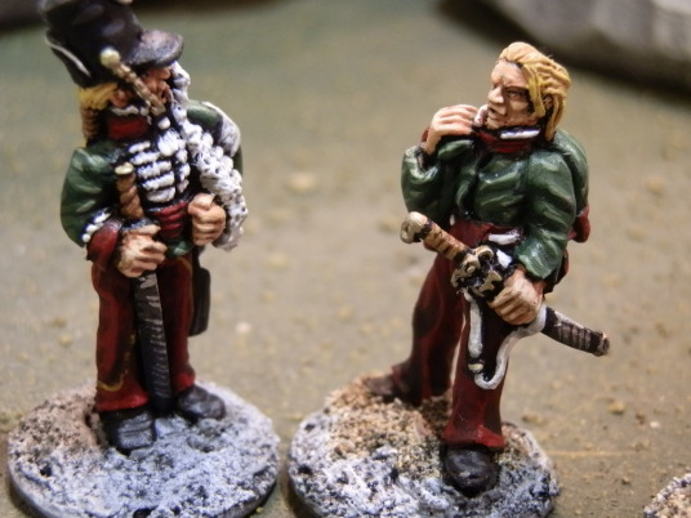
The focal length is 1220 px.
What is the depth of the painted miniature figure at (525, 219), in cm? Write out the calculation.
Edge pixels: (520, 43), (462, 494)
True span ≈ 3.4 cm
Apparent span = √((520 - 462)² + (494 - 43)²) = 455 px
Depth = focal length · true span / apparent span = 1220 · 3.4 / 455 = 9.1 cm
